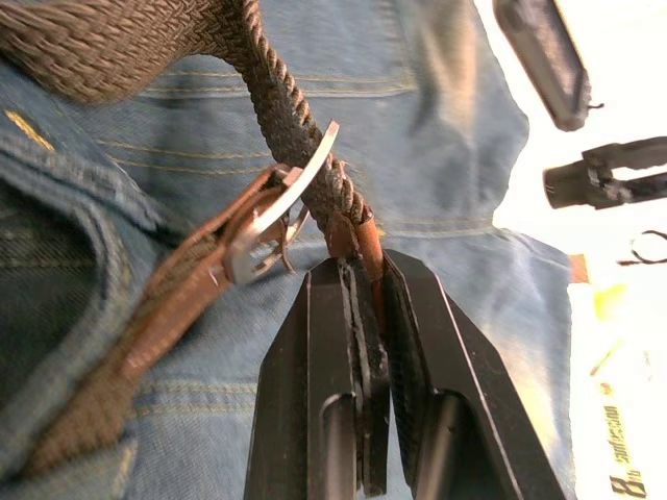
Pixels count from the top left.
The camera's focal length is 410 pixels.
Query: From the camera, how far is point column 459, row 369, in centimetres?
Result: 6.1 cm.
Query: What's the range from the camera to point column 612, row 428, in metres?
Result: 0.428 m.
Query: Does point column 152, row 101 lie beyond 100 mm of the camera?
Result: Yes.
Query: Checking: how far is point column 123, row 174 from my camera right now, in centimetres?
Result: 11.9 cm.
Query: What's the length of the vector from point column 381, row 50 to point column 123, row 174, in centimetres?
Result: 18.7 cm.
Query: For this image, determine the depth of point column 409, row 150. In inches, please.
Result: 9.9 in.
